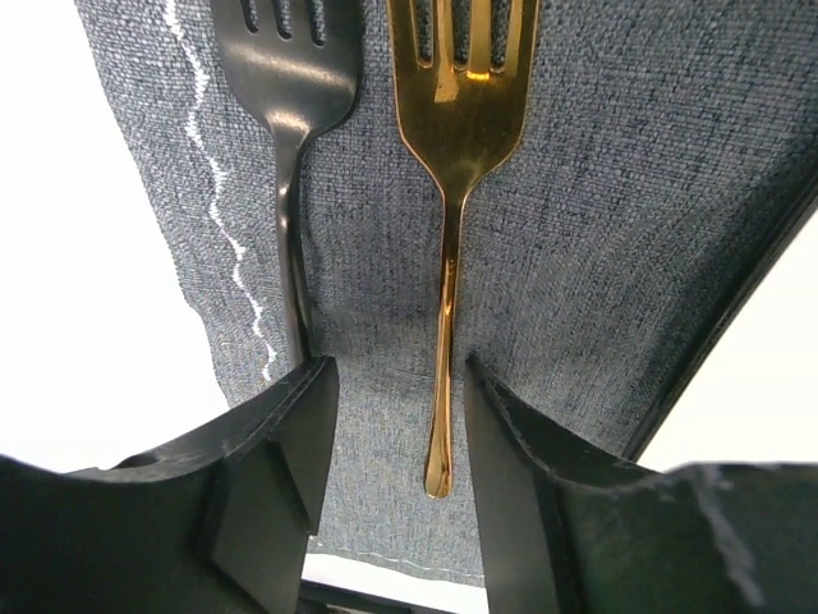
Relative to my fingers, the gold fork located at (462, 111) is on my right.
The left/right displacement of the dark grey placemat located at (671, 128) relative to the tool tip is 4.9cm right.
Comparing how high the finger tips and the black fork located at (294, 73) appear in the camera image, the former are lower.
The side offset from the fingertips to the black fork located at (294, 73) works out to 1.8cm left.
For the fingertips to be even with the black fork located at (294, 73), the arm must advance 1.1cm.
